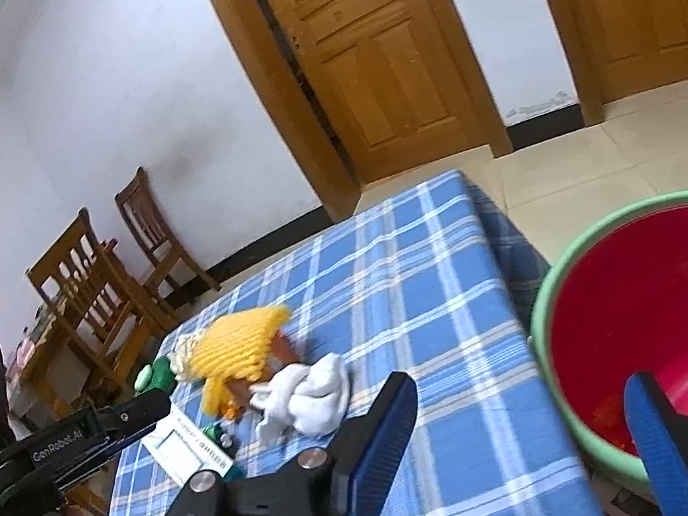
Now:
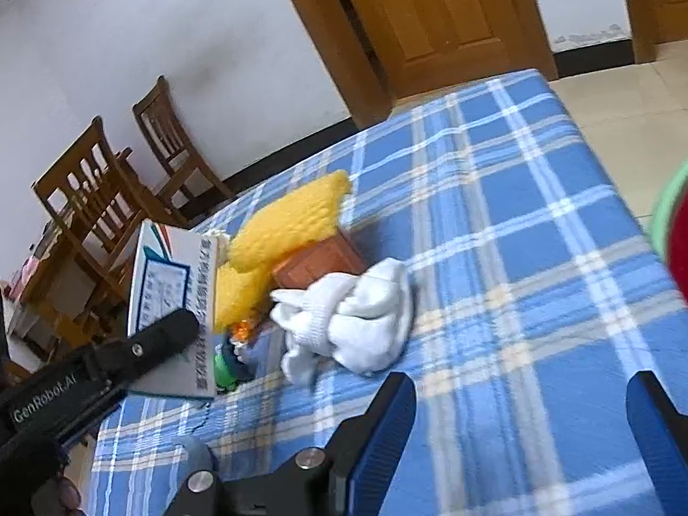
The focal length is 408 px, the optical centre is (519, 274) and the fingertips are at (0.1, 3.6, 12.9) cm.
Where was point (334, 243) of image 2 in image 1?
[288, 346]
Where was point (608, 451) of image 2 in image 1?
[472, 484]
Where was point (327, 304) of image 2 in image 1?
[287, 387]
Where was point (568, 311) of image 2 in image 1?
[452, 384]
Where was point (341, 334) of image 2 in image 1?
[298, 409]
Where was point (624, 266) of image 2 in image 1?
[495, 347]
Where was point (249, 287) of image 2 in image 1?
[231, 378]
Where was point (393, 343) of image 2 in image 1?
[335, 414]
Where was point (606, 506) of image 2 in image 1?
out of view
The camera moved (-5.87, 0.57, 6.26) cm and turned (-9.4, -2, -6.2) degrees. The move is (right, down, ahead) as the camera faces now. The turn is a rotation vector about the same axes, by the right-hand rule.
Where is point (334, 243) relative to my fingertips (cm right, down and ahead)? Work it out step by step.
Match in image 1: (288, 346)
Lens distortion: too large to triangulate
Depth ≈ 22.1 cm
Right of the camera ≈ -10.8 cm
Down from the camera ≈ -1.8 cm
From the fingertips = (right, down, depth) − fingertips = (-10.8, -1.8, 22.1) − (0.1, 3.6, 12.9) = (-10.9, -5.4, 9.2) cm
Between the fingers? no
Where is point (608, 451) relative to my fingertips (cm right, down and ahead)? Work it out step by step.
Match in image 1: (472, 484)
Lens distortion: too large to triangulate
Depth ≈ 13.7 cm
Right of the camera ≈ 3.3 cm
Down from the camera ≈ 6.5 cm
From the fingertips = (right, down, depth) − fingertips = (3.3, 6.5, 13.7) − (0.1, 3.6, 12.9) = (3.2, 2.9, 0.8) cm
Between the fingers? no
